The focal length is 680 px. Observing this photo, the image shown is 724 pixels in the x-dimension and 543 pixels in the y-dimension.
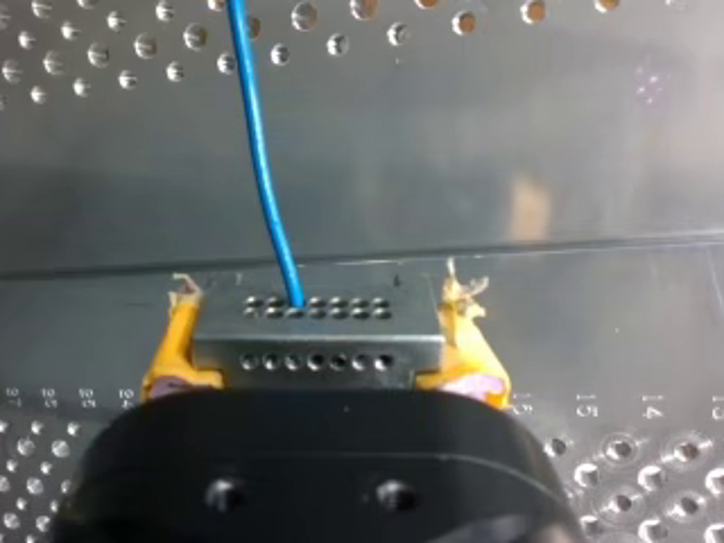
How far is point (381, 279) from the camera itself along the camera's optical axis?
245 mm

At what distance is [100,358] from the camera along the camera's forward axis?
28.9 centimetres

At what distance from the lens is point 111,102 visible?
252 millimetres

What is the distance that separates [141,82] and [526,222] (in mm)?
145

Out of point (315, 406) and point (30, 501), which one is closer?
point (315, 406)

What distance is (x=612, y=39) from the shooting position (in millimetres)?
211

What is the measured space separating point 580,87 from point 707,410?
11.0cm

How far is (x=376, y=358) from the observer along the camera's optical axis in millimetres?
115

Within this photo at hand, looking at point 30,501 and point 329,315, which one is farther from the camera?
point 30,501

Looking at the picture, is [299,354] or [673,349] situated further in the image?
[673,349]

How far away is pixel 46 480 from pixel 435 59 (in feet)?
0.843

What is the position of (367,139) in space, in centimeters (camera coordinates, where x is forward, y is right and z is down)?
(23.6, 0.2, -4.5)

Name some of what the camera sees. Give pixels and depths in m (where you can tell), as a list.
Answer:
- blue cable (261,148)
- connector (320,345): 0.113 m

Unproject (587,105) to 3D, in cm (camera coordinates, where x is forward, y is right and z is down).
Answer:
(21.6, 6.9, -5.1)

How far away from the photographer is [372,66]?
0.228 meters

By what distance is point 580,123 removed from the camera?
8.58 inches

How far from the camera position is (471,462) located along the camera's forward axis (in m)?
0.078

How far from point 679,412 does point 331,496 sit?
0.188 metres
